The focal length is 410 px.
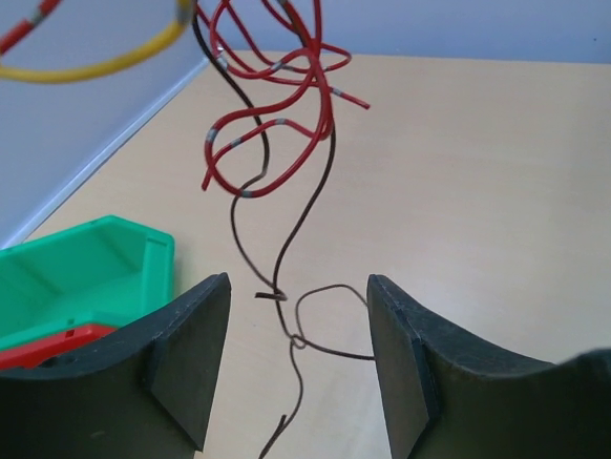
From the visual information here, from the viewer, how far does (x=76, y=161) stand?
0.611 metres

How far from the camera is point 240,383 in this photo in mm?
338

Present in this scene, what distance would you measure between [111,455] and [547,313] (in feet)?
1.094

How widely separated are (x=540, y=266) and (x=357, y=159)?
228 mm

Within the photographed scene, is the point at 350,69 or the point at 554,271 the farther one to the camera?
the point at 350,69

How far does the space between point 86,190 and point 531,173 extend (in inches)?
22.18

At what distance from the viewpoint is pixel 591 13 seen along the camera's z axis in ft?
1.585

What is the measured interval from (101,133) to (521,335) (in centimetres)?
62.2

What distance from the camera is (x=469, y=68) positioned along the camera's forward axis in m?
0.547

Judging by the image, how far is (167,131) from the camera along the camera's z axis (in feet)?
2.068

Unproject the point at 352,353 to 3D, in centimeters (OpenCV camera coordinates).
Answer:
(3.8, 10.1, 33.2)

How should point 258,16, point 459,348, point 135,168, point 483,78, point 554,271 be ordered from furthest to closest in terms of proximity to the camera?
point 258,16 → point 135,168 → point 483,78 → point 554,271 → point 459,348

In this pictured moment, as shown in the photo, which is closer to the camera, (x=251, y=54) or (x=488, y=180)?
(x=488, y=180)

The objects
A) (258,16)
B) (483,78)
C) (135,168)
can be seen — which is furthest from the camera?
(258,16)

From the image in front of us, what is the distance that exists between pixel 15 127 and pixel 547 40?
2.284ft

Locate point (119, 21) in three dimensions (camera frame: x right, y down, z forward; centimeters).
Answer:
(-27.8, -31.0, 61.9)

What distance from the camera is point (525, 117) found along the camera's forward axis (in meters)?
0.461

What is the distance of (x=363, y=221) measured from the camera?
0.421 m

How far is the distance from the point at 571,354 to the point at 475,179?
193 mm

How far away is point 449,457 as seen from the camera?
0.222ft

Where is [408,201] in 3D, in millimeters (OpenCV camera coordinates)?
(107, -29, 423)

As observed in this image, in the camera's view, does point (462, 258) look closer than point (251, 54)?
Yes

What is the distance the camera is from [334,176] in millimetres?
474
